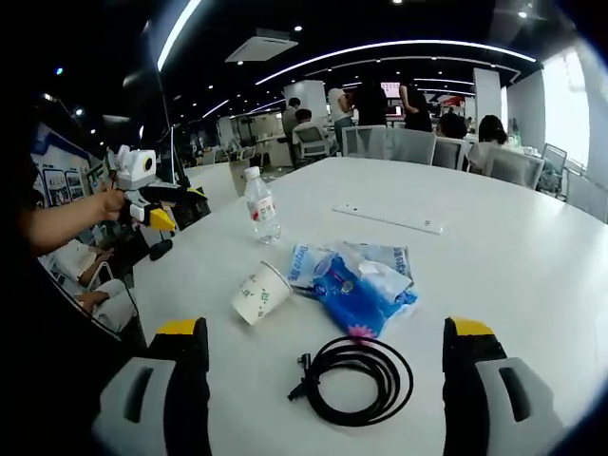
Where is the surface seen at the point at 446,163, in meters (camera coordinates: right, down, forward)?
(0.875, -0.471, 1.118)

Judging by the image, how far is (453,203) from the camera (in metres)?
0.52

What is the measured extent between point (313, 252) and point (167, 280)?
15.28 inches

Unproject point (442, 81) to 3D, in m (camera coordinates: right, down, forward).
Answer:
(3.308, -4.073, 3.461)

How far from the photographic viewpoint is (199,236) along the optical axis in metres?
0.58

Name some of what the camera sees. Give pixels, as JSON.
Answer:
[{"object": "big white table", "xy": [532, 247]}]

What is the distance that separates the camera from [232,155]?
4609mm

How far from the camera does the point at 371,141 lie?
122.5cm

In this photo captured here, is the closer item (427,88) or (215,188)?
(215,188)

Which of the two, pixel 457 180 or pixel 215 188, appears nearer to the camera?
pixel 457 180

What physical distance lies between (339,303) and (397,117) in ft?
10.77

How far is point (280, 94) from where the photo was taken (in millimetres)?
5022

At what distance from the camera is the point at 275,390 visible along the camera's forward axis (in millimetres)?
190

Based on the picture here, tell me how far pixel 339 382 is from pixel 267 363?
0.331ft

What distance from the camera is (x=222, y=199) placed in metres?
2.20

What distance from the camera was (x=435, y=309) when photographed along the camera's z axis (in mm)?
255

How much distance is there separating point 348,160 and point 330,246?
2.891 feet

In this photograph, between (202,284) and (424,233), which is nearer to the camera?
(202,284)
